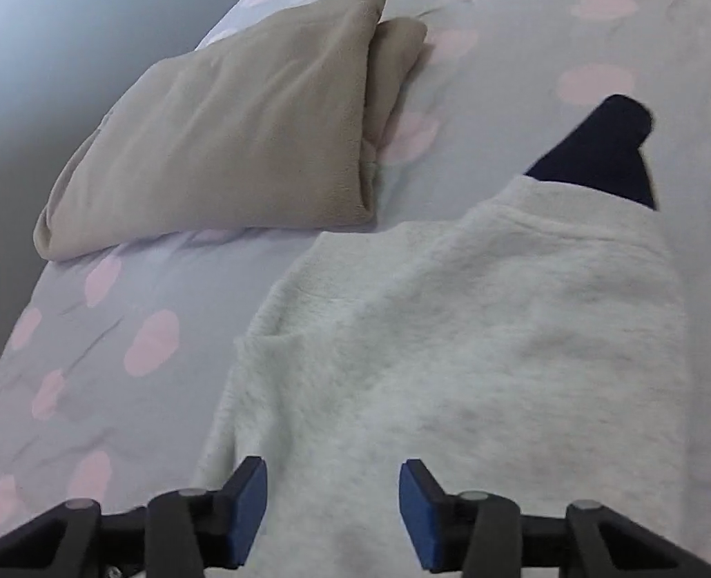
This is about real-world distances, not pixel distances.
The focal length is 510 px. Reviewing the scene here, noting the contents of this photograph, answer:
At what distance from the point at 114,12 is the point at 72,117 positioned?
0.43 m

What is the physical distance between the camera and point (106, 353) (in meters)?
0.50

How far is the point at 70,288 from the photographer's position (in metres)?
0.62

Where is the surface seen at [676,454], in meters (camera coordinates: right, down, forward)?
(0.146, 0.069, 0.191)

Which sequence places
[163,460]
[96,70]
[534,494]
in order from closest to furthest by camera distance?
1. [534,494]
2. [163,460]
3. [96,70]

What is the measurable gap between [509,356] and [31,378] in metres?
0.60

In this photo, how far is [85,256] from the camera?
634mm

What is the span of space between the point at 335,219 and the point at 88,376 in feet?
1.04

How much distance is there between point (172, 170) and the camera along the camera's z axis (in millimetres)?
495

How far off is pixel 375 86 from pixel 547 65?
0.17 meters

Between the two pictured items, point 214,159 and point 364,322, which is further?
point 214,159

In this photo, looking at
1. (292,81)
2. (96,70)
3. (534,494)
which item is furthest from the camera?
(96,70)

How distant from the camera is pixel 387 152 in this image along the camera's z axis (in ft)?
1.50

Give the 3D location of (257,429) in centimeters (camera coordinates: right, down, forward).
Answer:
(-5.7, 8.0, 28.7)

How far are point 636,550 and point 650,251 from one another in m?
0.19

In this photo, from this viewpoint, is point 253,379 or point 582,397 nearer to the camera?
point 582,397

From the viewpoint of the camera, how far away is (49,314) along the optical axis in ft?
2.03

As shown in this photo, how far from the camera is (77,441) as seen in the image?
17.93 inches

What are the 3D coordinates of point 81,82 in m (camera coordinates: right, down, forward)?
(-0.914, -0.729, 1.485)

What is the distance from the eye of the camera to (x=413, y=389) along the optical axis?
9.83 inches

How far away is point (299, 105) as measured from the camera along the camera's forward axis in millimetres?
431

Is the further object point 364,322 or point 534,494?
point 364,322

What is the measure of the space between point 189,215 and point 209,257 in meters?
0.05
